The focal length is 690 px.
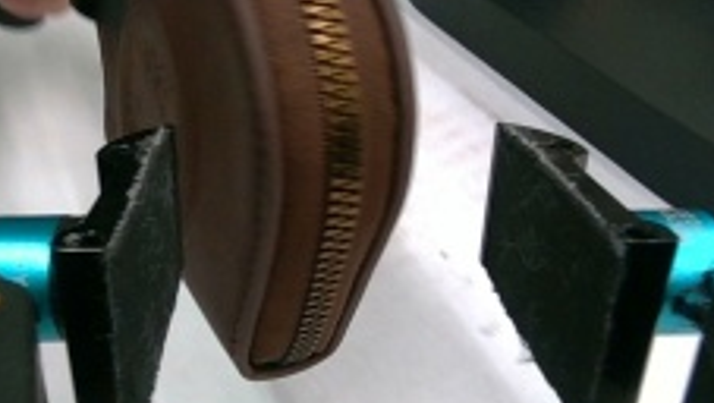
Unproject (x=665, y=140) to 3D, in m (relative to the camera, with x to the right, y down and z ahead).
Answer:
(0.103, -0.021, 0.244)

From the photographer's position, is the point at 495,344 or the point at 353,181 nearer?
the point at 353,181

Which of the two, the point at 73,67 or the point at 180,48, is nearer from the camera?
the point at 180,48

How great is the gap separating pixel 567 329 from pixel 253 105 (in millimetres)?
58

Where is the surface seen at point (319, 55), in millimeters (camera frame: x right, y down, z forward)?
(-6, -24, 112)

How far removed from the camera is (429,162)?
0.265m

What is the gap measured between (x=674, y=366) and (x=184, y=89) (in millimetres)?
158

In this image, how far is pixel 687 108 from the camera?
0.963 ft

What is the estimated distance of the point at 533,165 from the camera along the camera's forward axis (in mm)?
96

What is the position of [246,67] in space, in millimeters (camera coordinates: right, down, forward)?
(-18, -22, 111)

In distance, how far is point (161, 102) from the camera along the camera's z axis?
0.469ft

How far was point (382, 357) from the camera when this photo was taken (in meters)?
0.201

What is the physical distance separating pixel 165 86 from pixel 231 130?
31 mm

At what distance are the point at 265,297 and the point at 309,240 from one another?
0.049 ft

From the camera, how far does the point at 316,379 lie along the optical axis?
0.637 feet

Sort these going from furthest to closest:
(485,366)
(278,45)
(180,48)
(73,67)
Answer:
(73,67) → (485,366) → (180,48) → (278,45)

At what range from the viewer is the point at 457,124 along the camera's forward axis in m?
0.283

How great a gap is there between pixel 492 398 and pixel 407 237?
2.52 inches

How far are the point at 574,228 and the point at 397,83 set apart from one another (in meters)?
0.044

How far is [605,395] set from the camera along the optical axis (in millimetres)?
83

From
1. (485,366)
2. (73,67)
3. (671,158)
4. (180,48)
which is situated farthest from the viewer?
(73,67)

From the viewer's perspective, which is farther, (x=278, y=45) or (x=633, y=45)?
(x=633, y=45)

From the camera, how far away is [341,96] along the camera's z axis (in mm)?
112
